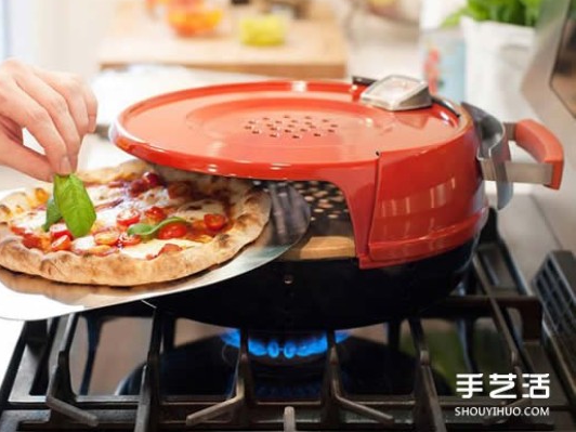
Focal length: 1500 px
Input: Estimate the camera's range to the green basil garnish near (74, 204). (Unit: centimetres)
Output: 145.2
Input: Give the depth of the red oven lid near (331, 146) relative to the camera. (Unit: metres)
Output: 1.468
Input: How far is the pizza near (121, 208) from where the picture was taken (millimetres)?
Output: 1534
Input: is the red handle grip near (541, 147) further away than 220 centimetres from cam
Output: no
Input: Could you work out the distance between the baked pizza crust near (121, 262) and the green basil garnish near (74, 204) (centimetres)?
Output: 10.0
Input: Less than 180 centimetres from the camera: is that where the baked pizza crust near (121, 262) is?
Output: yes
